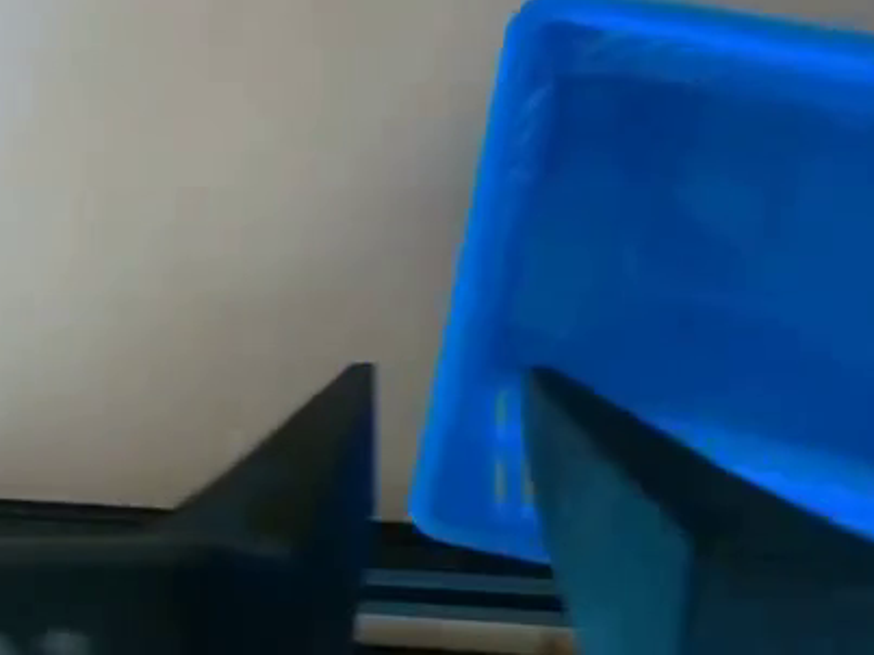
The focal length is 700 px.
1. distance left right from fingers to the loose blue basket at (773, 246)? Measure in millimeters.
109 millimeters right
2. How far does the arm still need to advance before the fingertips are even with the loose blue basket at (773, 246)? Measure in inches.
4.3 inches
